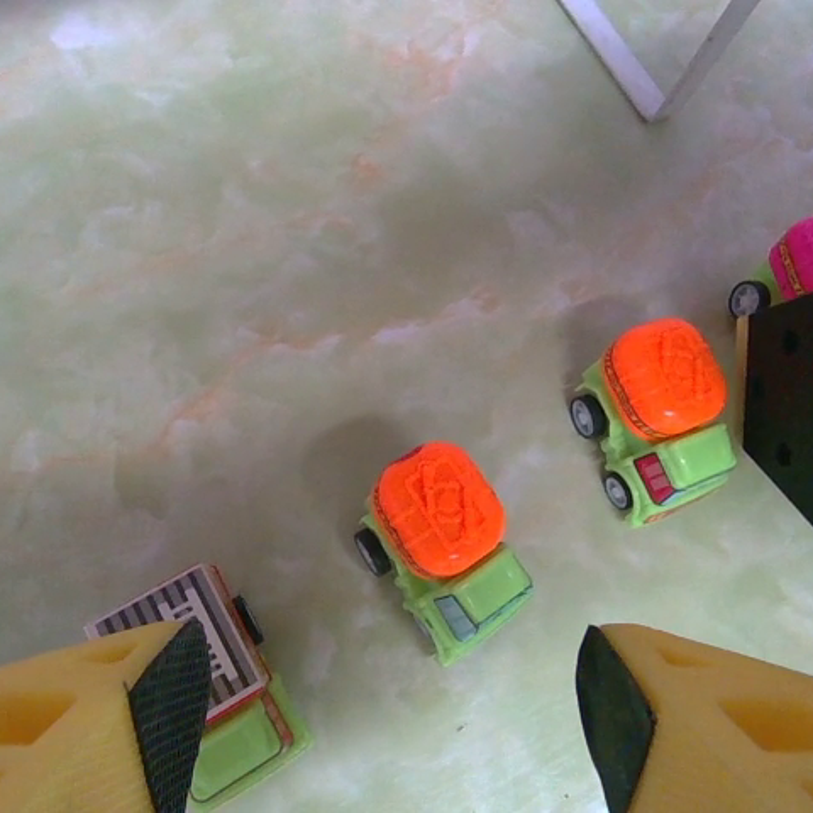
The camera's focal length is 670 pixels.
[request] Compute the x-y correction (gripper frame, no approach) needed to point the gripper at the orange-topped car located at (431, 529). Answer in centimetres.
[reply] It's 0.8 centimetres right and 2.3 centimetres down.
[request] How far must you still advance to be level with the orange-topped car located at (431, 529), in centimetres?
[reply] 4.7 centimetres in the pointing direction.
